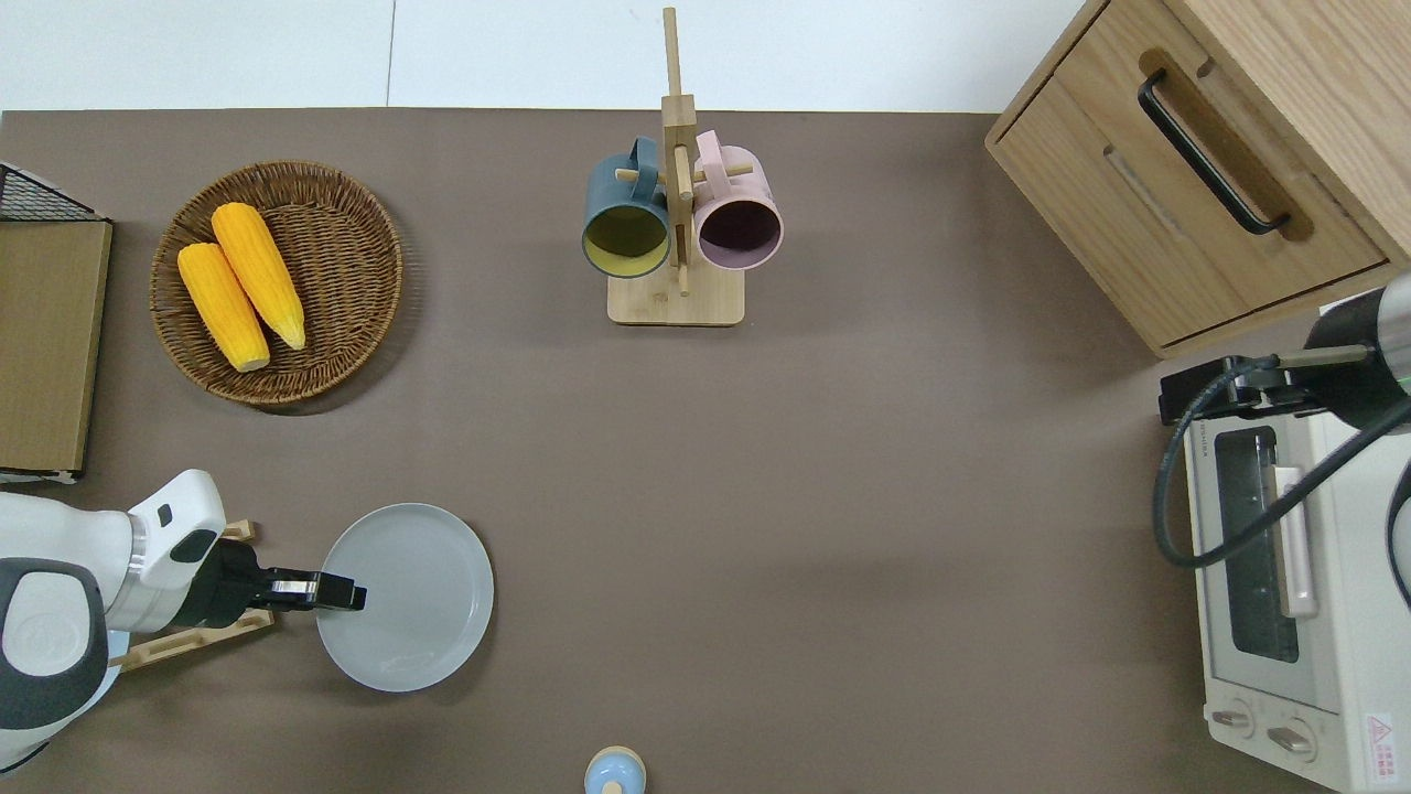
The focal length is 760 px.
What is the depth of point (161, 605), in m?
0.58
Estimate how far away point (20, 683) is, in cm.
45.4
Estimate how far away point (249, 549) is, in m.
0.65
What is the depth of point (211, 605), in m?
0.61
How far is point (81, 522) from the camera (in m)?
0.55
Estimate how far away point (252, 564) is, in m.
0.64
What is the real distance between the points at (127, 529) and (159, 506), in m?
0.03
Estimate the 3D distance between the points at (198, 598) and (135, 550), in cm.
6.5
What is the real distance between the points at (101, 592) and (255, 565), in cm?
11.3
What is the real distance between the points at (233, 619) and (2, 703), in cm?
18.8
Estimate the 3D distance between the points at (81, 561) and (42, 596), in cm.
5.1
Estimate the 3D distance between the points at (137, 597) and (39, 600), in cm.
8.2
